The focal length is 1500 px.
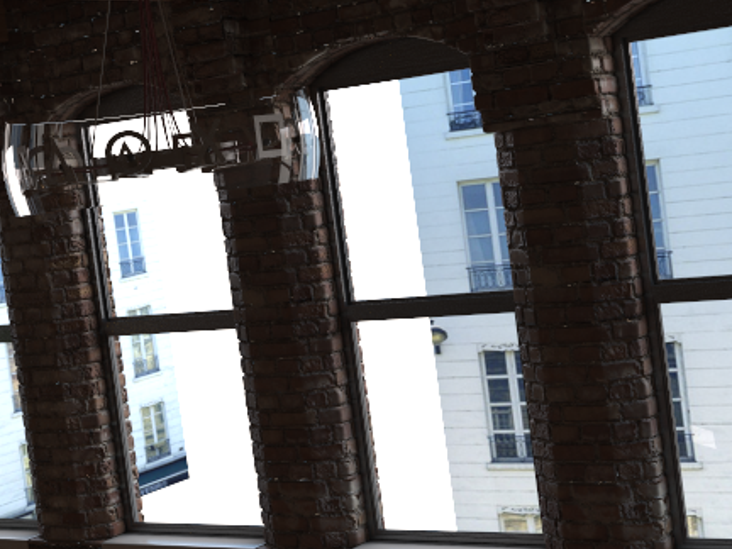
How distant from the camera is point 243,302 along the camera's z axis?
6692 millimetres

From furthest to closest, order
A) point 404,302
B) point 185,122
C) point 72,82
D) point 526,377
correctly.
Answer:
point 72,82
point 404,302
point 526,377
point 185,122

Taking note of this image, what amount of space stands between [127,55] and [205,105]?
10.9 feet

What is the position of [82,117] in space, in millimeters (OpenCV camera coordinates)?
(-669, -373, 3608)

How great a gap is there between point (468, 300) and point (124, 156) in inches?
111

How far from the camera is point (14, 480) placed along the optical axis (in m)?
7.97

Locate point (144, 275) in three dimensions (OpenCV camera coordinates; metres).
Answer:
(-1.05, 0.00, 7.28)

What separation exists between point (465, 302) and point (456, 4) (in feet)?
4.06

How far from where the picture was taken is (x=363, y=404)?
6.60 meters

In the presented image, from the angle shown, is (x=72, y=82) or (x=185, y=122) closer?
(x=185, y=122)

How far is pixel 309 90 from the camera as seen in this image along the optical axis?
6.51m

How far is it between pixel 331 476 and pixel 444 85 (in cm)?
177

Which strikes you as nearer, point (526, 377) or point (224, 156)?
point (224, 156)

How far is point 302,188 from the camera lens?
255 inches

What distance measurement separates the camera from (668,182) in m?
5.64

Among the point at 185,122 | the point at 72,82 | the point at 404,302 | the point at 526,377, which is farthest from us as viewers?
the point at 72,82

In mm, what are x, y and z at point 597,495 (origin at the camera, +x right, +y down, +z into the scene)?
(894, 853, 5784)

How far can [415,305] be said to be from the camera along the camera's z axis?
6.35 meters

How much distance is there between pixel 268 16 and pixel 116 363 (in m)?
2.03

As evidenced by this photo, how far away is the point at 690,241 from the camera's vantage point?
5620 mm

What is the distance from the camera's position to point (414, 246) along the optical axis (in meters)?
6.36

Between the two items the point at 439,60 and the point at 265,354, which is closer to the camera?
the point at 439,60

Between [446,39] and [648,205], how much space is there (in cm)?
102
